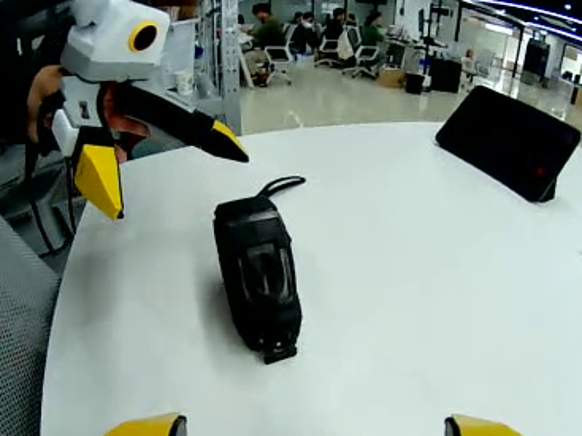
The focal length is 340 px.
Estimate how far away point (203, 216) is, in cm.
35.7
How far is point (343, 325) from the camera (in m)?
0.25
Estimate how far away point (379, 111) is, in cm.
314.3
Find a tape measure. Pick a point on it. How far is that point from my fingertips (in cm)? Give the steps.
Where the fingertips would meet: pixel (314, 416), depth ≈ 12.5 cm
Tape measure: pixel (259, 276), depth ≈ 19.8 cm
Ahead = object depth − fingertip depth = 19.8 − 12.5 = 7.3 cm
Right of the fingertips ≈ -3.1 cm
Down from the fingertips ≈ -5.3 cm
Straight-line distance = √(ahead² + right² + down²) = √(7.3² + (-3.1)² + (-5.3)²) = 9.5 cm
